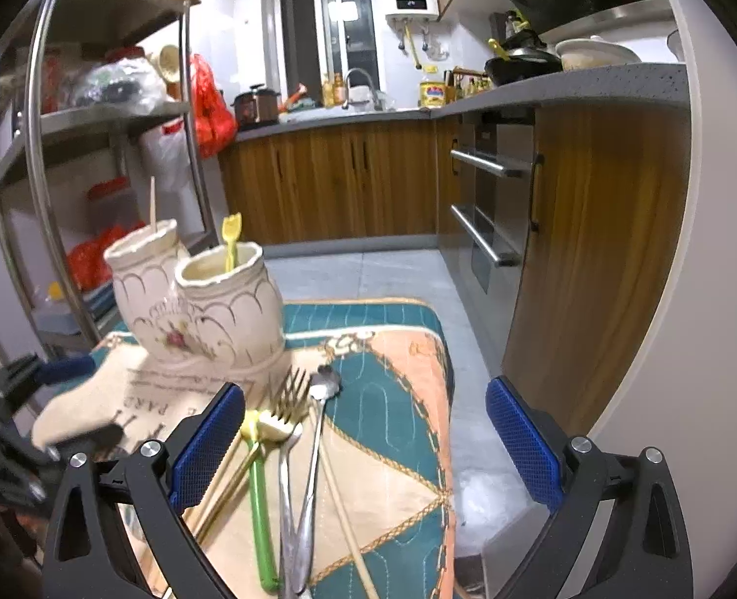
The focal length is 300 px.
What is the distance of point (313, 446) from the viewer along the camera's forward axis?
0.604 feet

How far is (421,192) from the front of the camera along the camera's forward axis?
1528 millimetres

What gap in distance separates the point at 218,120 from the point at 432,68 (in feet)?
4.157

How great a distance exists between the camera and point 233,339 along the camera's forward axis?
0.218 m

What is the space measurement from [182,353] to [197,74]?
4.841ft

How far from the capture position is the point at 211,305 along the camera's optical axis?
0.206 m

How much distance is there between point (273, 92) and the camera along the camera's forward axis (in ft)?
4.591

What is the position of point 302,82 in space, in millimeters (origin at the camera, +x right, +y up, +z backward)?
(-477, 1581, -1747)

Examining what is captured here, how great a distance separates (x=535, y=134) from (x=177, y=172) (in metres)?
1.161

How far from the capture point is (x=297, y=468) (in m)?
0.171

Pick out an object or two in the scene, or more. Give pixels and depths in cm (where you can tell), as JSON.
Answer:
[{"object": "cloth-covered table", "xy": [396, 348], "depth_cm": 26.3}, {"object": "yellow fork", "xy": [230, 243], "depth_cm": 25.4}, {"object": "metal shelf rack", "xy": [48, 137]}, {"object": "steel spoon", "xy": [318, 426], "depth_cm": 19.7}, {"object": "pale chopstick", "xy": [346, 525], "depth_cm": 13.4}, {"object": "wooden chopstick", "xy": [152, 203], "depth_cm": 24.2}]

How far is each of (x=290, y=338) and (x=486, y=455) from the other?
2.033ft

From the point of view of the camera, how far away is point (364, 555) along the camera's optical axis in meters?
0.118

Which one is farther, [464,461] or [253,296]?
[464,461]

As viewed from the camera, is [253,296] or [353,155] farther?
[353,155]

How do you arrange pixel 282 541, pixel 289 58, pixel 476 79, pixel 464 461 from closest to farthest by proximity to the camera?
1. pixel 282 541
2. pixel 464 461
3. pixel 476 79
4. pixel 289 58

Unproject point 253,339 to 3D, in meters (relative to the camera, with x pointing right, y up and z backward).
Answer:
(-0.092, -0.032, -0.230)

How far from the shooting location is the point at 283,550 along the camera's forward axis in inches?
4.69
